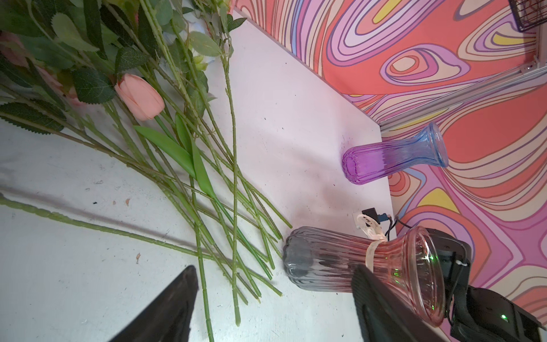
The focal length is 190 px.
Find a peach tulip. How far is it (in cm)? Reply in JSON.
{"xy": [141, 97], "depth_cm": 19.6}
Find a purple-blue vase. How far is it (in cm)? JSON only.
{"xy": [371, 162], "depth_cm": 50.6}
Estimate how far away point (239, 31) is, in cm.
41.8
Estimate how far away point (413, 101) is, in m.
0.739
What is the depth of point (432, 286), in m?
0.215
